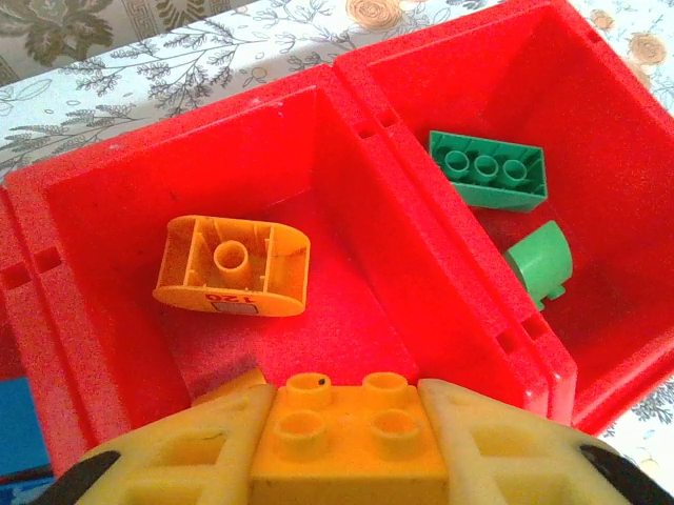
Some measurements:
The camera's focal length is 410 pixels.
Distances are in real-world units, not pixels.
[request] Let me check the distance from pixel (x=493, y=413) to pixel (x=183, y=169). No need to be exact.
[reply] Approx. 13 cm
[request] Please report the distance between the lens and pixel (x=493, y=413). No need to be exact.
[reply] Approx. 7 cm
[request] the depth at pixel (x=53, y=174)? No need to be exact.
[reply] Approx. 13 cm
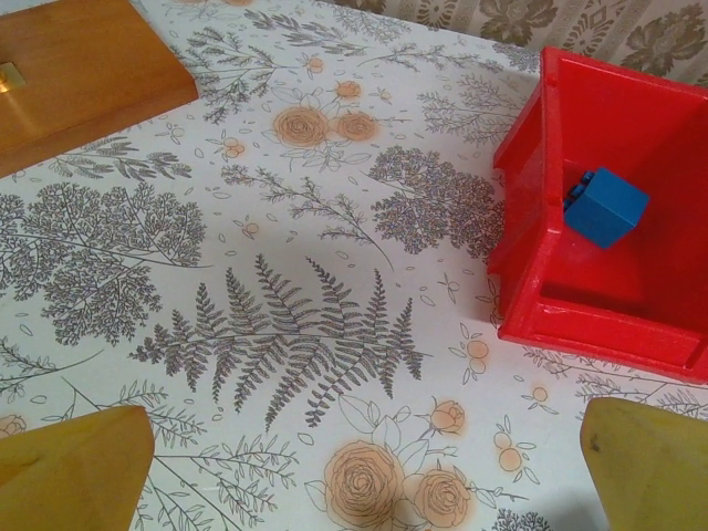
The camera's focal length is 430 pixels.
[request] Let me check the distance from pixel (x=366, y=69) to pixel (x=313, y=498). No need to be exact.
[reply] Approx. 31 cm
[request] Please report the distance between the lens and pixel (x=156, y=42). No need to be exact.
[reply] Approx. 31 cm
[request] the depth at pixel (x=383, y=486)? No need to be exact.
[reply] Approx. 22 cm
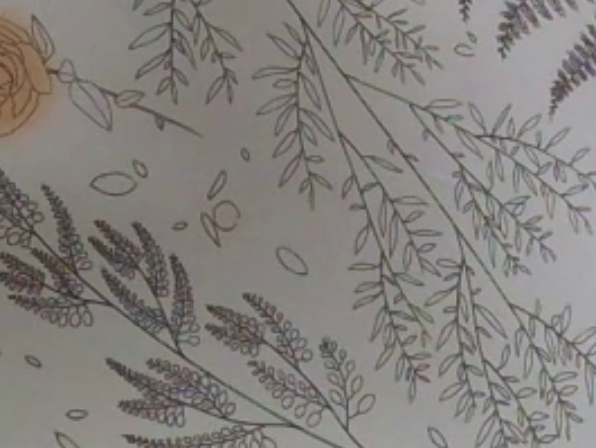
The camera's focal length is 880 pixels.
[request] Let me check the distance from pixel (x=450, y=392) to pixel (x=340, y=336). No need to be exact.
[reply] Approx. 3 cm
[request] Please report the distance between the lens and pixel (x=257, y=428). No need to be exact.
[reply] Approx. 17 cm
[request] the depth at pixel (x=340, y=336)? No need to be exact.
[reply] Approx. 18 cm
